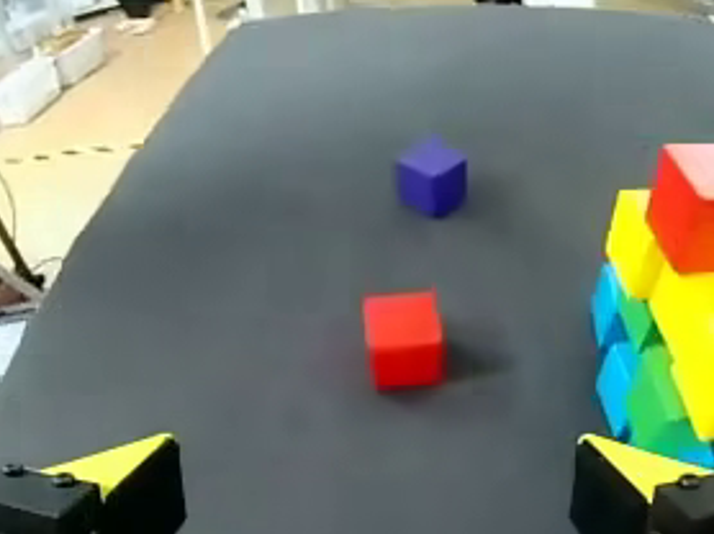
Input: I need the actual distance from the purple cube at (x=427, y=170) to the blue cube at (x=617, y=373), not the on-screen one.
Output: Approx. 15.6 cm
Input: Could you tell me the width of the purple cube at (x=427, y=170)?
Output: Approx. 4.6 cm
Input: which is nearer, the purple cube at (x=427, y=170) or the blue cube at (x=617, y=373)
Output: The blue cube
